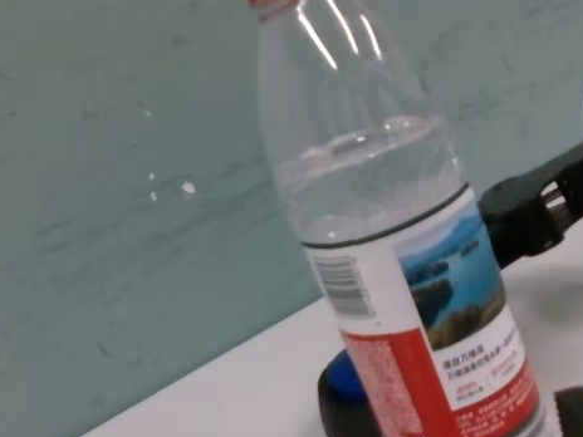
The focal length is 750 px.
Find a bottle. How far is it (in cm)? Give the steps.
Position in the image: (378, 197)
Opposite edges: (318, 278), (479, 217)
Size in pixels = √((479 − 318)² + (278 − 217)²) = 172 px
True size ≈ 5.9 cm
Depth = focal length × true size / size in pixels = 750 × 5.9 / 172 = 25.7 cm
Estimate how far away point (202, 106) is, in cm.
53.4
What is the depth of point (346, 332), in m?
0.282
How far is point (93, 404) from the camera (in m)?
0.536
